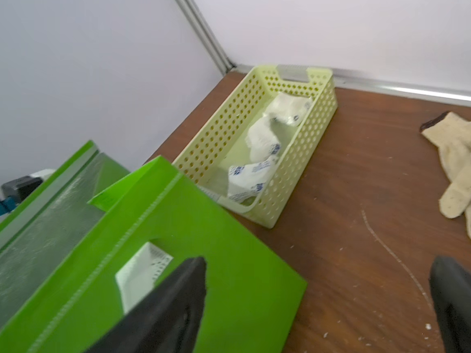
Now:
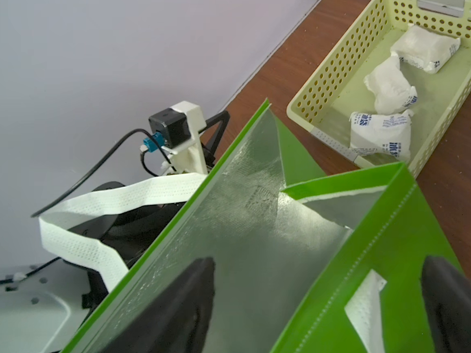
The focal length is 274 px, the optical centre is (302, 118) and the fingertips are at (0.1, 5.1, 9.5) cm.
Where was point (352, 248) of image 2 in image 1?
[118, 220]
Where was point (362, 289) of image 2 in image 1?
[135, 255]
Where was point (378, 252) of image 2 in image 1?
[153, 227]
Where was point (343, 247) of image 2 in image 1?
[106, 218]
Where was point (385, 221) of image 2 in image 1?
[153, 200]
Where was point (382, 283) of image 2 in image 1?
[166, 257]
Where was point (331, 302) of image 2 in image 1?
[102, 265]
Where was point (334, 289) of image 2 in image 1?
[105, 254]
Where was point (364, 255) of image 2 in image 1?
[136, 227]
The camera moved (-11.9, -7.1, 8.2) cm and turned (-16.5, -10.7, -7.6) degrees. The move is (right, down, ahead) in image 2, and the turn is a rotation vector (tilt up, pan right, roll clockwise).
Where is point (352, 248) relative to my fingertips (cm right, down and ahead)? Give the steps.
Same point in image 1: (118, 220)
Lens distortion: small
Without the rotation = (118, 220) rotated by (16.5, 10.7, 7.6) degrees = (186, 113)
Disparity in x = 186 - 352 = -166 px
Pixels from centre = 186 - 302 = -116 px
Depth = (focal length × move right - pixels from centre × move ahead) / disparity = (274 × (-11.9) - (-116) × 8.2) / (-166) = (-3260.6 - (-951.2)) / (-166) = -2309.4 / (-166) = 13.9 cm
Right of the camera ≈ 2.5 cm
Down from the camera ≈ 6.2 cm
From the fingertips = (right, down, depth) - fingertips = (2.5, 6.2, 13.9) - (0.1, 5.1, 9.5) = (2.4, 1.1, 4.4) cm
Between the fingers? no
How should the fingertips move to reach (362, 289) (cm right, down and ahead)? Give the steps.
Same point in image 1: (135, 255)
Lens distortion: small
Without the rotation = (135, 255) rotated by (16.5, 10.7, 7.6) degrees = (200, 144)
Disparity in x = 200 - 362 = -162 px
Pixels from centre = 200 - 302 = -102 px
Depth = (focal length × move right - pixels from centre × move ahead) / disparity = (274 × (-11.9) - (-102) × 8.2) / (-162) = (-3260.6 - (-836.4)) / (-162) = -2424.2 / (-162) = 15.0 cm
Right of the camera ≈ 3.2 cm
Down from the camera ≈ 8.8 cm
From the fingertips = (right, down, depth) - fingertips = (3.2, 8.8, 15.0) - (0.1, 5.1, 9.5) = (3.1, 3.7, 5.5) cm
Between the fingers? no
